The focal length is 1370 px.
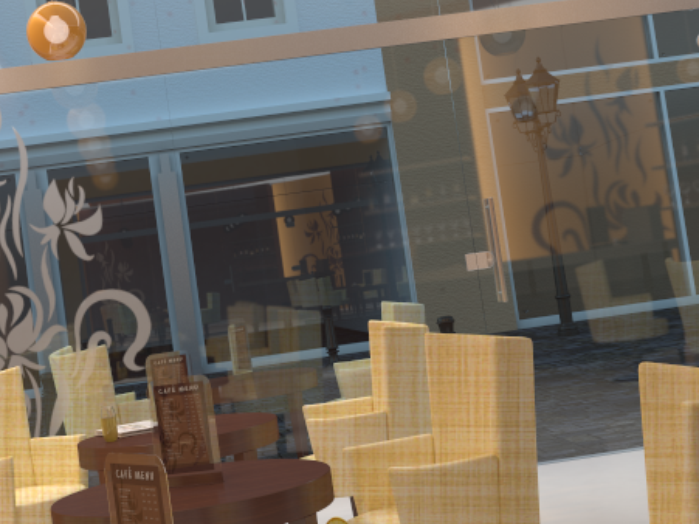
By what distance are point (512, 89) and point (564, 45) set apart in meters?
0.41

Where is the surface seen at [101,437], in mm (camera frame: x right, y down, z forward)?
(-1091, 772, 6034)

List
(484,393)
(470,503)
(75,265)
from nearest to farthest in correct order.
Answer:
(470,503)
(484,393)
(75,265)

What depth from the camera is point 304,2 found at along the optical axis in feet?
25.8

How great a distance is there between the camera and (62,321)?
7642 millimetres

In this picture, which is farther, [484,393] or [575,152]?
[575,152]

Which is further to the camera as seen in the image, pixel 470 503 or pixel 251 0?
pixel 251 0

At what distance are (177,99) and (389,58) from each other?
4.12 ft

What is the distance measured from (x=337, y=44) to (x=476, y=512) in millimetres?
4269

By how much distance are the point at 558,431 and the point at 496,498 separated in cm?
396

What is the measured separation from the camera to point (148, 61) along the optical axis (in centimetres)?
773

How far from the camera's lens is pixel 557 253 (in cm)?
808

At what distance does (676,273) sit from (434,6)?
82.4 inches

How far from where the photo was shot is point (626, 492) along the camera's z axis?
6.92m

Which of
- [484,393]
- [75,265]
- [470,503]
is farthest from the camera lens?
[75,265]

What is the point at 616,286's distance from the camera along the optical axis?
26.6 ft

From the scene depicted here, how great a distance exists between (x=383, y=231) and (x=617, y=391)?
5.36 feet

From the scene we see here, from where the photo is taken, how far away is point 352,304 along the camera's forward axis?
7.89m

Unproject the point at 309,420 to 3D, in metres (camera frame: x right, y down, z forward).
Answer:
(-0.17, 0.65, 5.71)

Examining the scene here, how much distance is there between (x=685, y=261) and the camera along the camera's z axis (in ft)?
26.9

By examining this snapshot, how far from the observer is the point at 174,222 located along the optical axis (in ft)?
25.4

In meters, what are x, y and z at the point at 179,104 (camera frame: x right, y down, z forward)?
(-0.97, -0.90, 7.76)
